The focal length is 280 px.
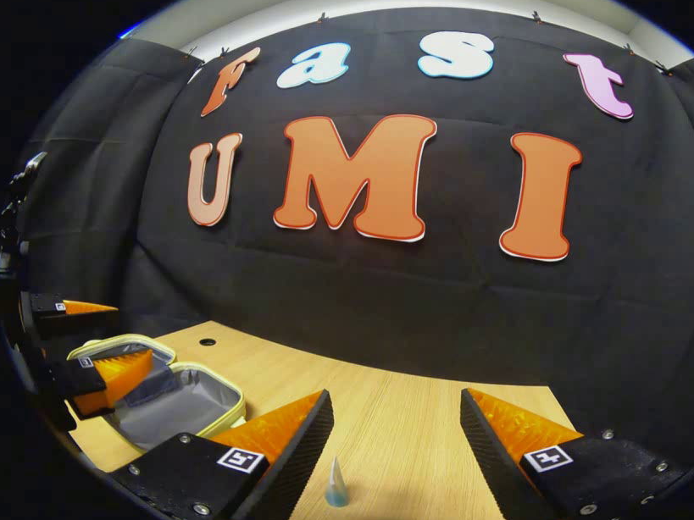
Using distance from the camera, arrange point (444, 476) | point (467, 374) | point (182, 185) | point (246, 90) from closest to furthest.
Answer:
point (444, 476) → point (467, 374) → point (246, 90) → point (182, 185)

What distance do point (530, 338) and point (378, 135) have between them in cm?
59.4

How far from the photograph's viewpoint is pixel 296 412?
11.5 cm

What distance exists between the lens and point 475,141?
447 millimetres

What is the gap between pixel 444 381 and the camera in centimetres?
56.3

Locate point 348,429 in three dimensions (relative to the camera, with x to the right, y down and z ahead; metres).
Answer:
(-0.012, 0.342, 0.399)

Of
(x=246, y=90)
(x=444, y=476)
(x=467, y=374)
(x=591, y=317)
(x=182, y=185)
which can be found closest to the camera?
(x=444, y=476)

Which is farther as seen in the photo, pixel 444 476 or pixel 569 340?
pixel 569 340

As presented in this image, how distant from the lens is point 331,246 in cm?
58.6

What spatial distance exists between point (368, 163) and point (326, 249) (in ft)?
0.74

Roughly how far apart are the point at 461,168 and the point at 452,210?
0.324 ft

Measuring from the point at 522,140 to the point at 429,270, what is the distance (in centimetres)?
36.9

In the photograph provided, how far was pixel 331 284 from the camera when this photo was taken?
610mm

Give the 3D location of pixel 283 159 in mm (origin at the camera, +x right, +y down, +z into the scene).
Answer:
(-159, -269, 597)

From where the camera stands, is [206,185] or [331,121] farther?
[206,185]

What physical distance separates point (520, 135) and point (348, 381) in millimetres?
717

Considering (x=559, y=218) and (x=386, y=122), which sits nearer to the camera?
(x=559, y=218)

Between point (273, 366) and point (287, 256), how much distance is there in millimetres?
309

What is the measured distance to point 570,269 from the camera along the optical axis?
41.1 cm

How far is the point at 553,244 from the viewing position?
1.371 ft

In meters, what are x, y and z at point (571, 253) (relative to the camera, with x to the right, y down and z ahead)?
(0.442, -0.021, 0.406)

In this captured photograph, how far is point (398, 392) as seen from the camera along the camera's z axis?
52.6 centimetres

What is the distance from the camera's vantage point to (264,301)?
0.70 m
